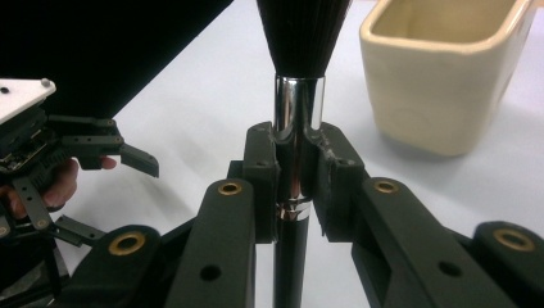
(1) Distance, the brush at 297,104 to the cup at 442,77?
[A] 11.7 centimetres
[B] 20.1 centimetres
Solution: [A] 11.7 centimetres
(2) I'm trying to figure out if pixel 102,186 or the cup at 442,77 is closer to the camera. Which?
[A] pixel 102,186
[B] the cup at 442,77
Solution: [B] the cup at 442,77
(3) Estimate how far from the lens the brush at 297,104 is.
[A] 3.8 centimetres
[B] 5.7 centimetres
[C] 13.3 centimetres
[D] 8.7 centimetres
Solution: [D] 8.7 centimetres
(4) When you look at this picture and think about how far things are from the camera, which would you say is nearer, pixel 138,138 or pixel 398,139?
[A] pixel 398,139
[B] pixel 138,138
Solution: [A] pixel 398,139
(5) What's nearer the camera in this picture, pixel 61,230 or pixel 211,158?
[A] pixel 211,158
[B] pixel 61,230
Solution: [B] pixel 61,230
